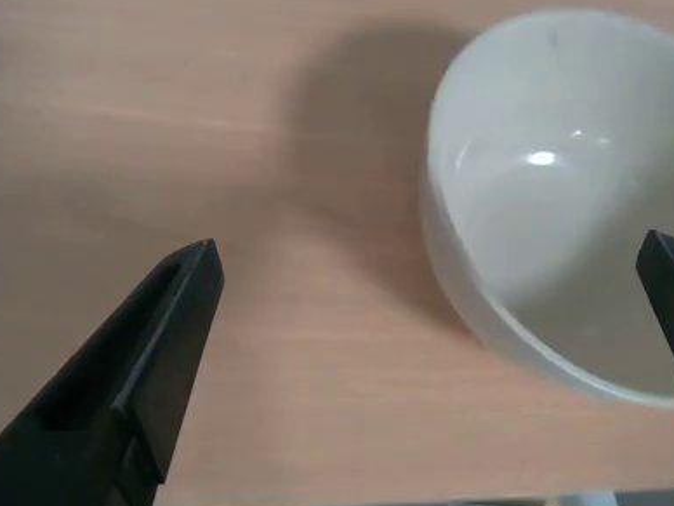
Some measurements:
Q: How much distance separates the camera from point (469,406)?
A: The depth is 17.4cm.
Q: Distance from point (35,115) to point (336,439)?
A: Just about 13.9cm.
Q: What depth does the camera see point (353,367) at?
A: It's roughly 17.3cm from the lens.
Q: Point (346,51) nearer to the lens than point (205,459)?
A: No
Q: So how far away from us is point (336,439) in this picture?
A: Depth: 16.3cm.
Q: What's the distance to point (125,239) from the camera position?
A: Approximately 17.7cm.
